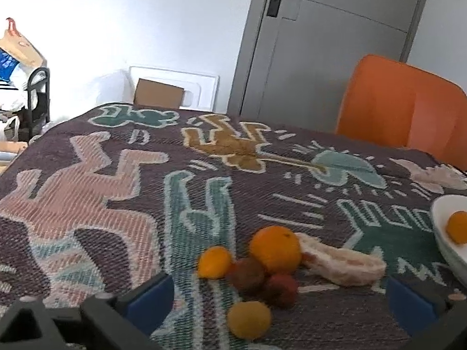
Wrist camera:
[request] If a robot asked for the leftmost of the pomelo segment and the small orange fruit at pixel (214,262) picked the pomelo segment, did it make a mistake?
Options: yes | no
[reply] yes
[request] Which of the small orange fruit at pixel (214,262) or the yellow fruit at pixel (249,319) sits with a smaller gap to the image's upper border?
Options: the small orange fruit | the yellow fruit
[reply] the small orange fruit
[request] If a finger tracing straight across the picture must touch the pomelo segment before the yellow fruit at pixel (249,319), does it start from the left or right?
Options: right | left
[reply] right
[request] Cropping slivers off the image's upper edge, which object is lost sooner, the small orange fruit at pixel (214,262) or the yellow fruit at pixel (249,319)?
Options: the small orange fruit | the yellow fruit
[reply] the small orange fruit
